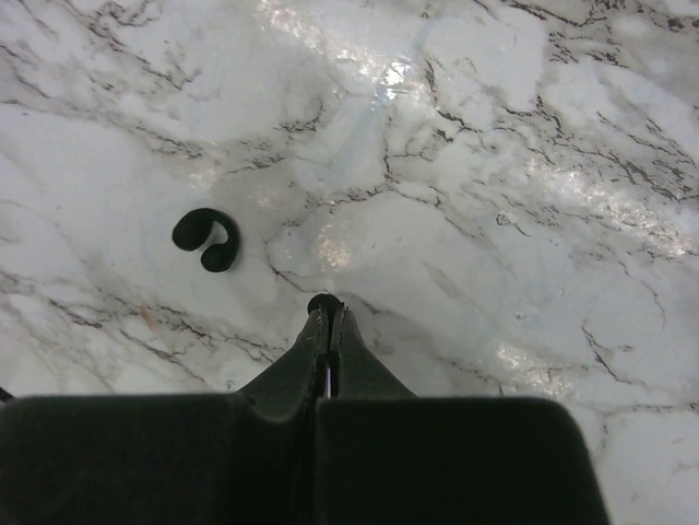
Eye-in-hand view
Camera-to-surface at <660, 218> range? The camera is 147 millimetres from the surface at <660, 218>.
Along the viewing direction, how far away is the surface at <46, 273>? It's roughly 207 millimetres from the lens.
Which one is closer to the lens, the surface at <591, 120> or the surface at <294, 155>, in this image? The surface at <591, 120> is the nearer one.
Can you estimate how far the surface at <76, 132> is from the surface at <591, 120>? Best guess: 206 millimetres.
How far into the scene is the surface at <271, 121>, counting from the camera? The depth is 167 millimetres.
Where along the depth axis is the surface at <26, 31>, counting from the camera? Approximately 180 millimetres.
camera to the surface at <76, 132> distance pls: The camera is 186 millimetres from the surface at <76, 132>.
